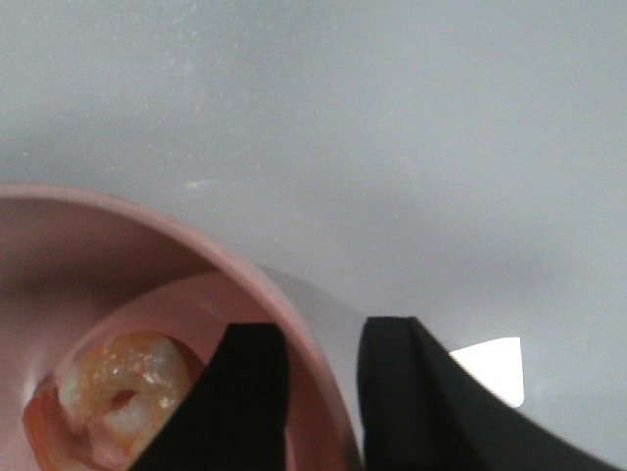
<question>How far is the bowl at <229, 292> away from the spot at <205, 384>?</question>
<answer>62 millimetres</answer>
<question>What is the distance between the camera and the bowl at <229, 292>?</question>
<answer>149 millimetres</answer>
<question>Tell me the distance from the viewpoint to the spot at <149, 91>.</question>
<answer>151 millimetres</answer>
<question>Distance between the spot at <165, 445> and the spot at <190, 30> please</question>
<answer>121 millimetres</answer>
